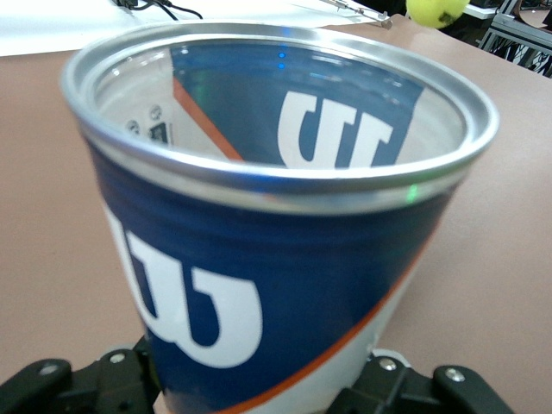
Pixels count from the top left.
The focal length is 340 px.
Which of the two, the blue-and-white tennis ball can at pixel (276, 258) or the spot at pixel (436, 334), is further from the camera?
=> The spot at pixel (436, 334).
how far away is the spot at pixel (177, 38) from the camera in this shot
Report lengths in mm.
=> 110 mm.
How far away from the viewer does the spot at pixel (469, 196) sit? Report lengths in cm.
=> 39.9 cm.
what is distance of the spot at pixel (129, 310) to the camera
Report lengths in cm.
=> 23.7 cm.
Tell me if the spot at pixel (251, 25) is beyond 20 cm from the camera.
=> No.
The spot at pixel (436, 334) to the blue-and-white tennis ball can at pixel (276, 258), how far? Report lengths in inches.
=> 9.8 in.
